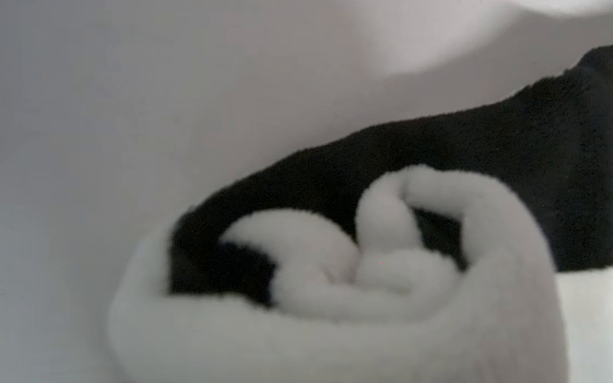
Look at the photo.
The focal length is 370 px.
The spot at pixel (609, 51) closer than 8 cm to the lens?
nope
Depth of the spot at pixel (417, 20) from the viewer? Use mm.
around 98 mm
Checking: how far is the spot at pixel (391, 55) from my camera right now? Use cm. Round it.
around 10 cm
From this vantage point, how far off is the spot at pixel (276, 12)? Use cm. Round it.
around 9 cm
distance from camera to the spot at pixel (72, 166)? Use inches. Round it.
around 4 in
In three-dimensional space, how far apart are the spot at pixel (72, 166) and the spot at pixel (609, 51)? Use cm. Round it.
around 14 cm
